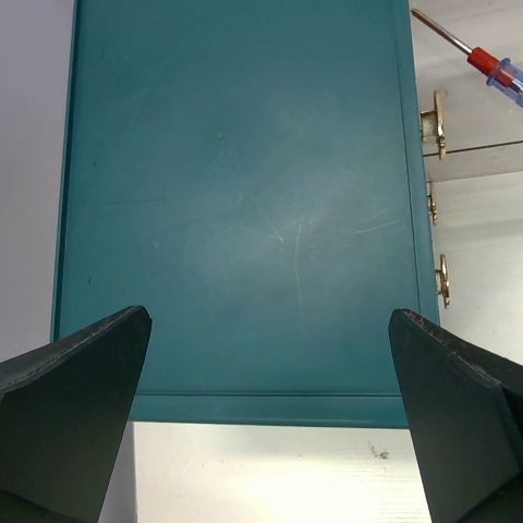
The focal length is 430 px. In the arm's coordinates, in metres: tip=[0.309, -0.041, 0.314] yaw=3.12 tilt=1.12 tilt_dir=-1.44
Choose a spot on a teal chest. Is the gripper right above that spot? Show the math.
Teal chest: pixel (246, 193)
Going straight down, the gripper lands at: (315, 330)
Gap right in the image ≈ -0.039 m
Gap up in the image ≈ 0.078 m
Image right, in the arm's axes = (cos(yaw), sin(yaw)) = (cos(3.12), sin(3.12)) = (-1.000, 0.022)
Image up, in the arm's axes = (-sin(yaw), cos(yaw)) = (-0.022, -1.000)
Move = gap right × image right + gap up × image up = -0.039 × (-1.000, 0.022) + 0.078 × (-0.022, -1.000) = (0.037, -0.079) m
Goal = tip + move = (0.309, -0.041) + (0.037, -0.079) = (0.346, -0.120) m
Length of the move = √(0.037² + (-0.079)²) = 0.087 m
Lined up (within 0.02 m)? 0.087 ≥ 0.02, so no
